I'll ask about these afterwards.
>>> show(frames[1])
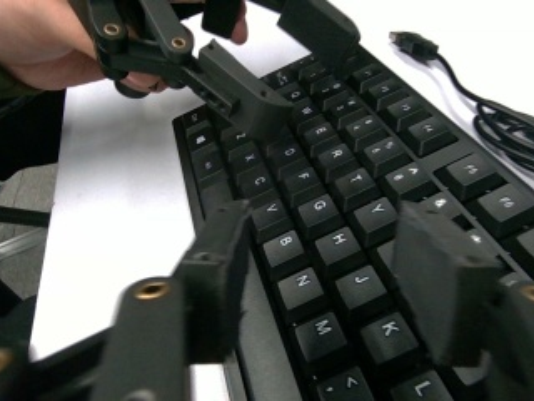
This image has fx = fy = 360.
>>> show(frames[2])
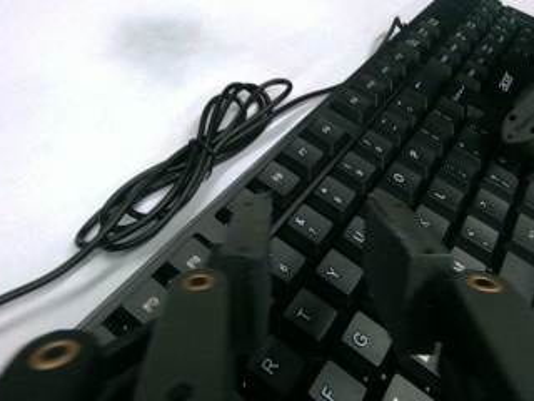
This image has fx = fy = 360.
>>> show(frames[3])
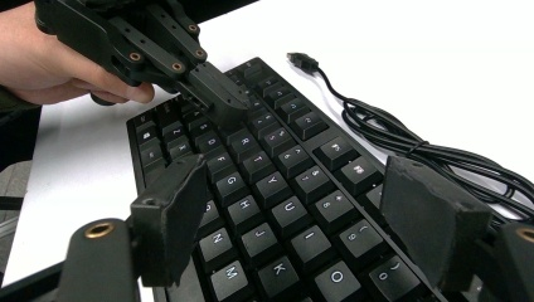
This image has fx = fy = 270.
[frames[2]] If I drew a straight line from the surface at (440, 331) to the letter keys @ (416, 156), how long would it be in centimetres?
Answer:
~11.4cm
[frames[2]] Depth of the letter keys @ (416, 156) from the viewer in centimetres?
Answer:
That's 16.6cm.
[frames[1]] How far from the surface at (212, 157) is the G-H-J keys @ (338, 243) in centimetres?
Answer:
About 8.9cm, straight-line.
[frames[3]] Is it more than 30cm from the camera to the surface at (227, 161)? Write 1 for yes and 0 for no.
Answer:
0
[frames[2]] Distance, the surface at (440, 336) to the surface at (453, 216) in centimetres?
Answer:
About 9.4cm apart.
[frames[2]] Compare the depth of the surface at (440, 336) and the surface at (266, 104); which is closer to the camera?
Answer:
It's the surface at (440, 336).
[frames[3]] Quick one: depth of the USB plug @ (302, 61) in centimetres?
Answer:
Depth: 24.4cm.
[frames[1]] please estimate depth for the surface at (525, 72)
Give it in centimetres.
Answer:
Depth: 19.3cm.
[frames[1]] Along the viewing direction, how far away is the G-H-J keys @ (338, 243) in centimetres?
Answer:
The depth is 13.7cm.
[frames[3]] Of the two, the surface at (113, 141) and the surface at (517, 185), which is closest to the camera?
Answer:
The surface at (517, 185) is closest.
